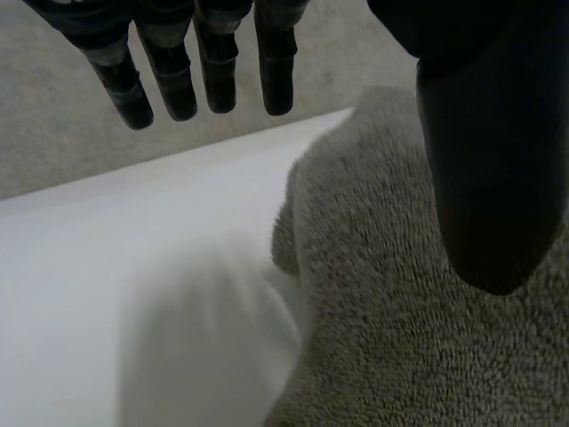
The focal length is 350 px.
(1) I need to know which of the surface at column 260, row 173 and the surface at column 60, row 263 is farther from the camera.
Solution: the surface at column 260, row 173
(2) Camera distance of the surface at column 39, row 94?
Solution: around 54.5 centimeters
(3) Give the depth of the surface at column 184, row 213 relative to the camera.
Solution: around 41.9 centimeters
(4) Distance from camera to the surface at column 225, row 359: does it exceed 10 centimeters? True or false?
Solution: true
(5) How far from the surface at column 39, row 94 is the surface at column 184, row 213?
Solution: around 35.0 centimeters
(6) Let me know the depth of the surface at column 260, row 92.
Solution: around 68.1 centimeters
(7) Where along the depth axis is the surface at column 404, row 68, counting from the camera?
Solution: around 79.3 centimeters
